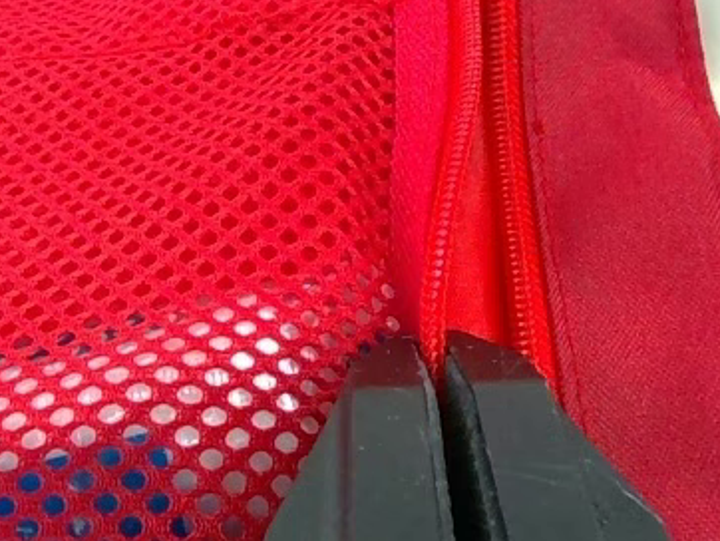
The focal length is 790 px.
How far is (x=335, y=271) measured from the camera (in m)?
0.106

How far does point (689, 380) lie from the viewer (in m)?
0.101

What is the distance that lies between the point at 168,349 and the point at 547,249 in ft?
0.176

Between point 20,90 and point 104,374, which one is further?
point 20,90

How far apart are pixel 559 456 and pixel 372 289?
43 mm

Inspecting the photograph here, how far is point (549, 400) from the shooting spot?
72mm

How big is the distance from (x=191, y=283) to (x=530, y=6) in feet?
0.237

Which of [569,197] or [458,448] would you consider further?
[569,197]

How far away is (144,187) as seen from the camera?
11.8 centimetres

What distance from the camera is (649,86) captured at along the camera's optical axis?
0.128 meters

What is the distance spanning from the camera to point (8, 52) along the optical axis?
14.5 centimetres

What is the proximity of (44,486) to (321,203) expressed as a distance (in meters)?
0.051

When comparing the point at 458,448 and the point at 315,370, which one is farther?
the point at 315,370

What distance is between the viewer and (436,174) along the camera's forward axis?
0.360 ft

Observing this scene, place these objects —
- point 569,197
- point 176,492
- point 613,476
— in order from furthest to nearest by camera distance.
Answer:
point 569,197
point 176,492
point 613,476

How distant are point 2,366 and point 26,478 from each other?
0.68 inches

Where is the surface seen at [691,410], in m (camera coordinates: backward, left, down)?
(-0.099, -0.042, 0.018)

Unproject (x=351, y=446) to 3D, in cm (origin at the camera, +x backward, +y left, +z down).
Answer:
(-6.7, 0.1, 1.5)

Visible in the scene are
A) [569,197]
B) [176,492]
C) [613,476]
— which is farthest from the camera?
[569,197]

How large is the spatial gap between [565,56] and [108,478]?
94 millimetres

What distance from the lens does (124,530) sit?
0.089 metres

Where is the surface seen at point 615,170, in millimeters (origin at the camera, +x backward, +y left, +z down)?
(-118, -39, -15)

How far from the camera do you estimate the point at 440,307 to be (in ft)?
0.319
